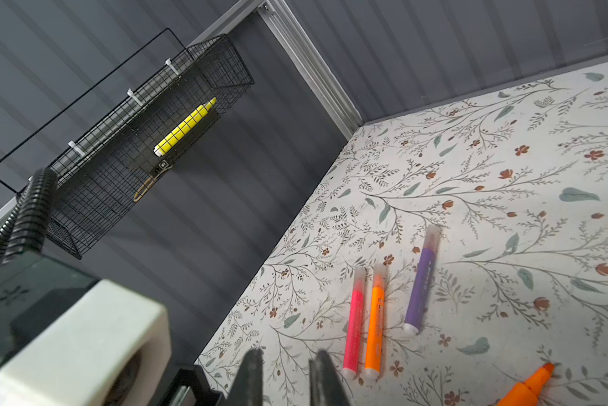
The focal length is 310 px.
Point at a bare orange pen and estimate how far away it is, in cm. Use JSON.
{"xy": [377, 297], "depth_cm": 37.6}
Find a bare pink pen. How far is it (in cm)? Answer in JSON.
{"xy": [356, 318], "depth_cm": 37.5}
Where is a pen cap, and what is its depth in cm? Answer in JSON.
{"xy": [433, 230], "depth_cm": 39.2}
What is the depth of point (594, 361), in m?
0.226
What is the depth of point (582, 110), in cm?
37.6
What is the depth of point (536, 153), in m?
0.379
